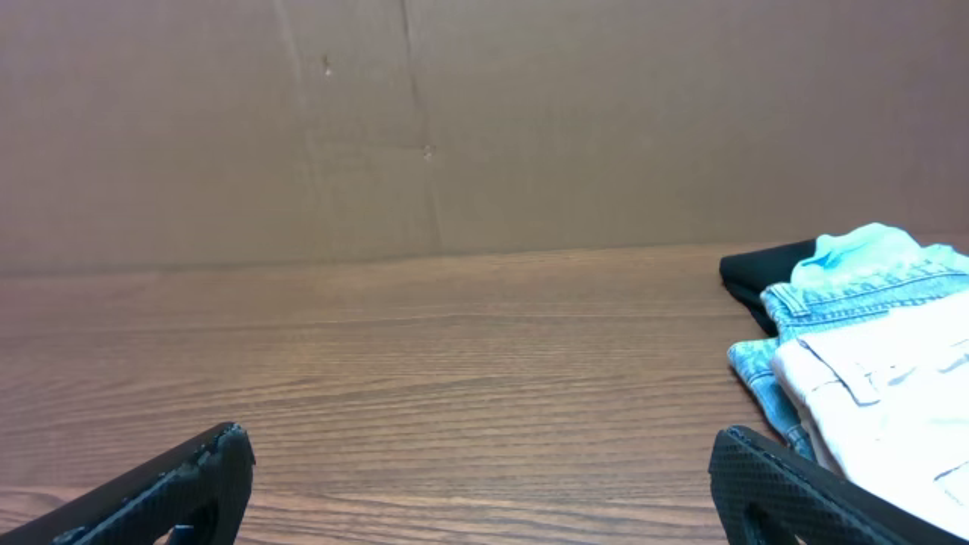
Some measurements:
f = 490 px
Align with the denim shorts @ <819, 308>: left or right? Looks like right.
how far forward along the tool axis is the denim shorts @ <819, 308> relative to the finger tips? 252mm in the pointing direction.
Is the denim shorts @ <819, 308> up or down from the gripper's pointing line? Move down.
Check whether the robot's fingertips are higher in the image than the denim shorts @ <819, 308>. No.
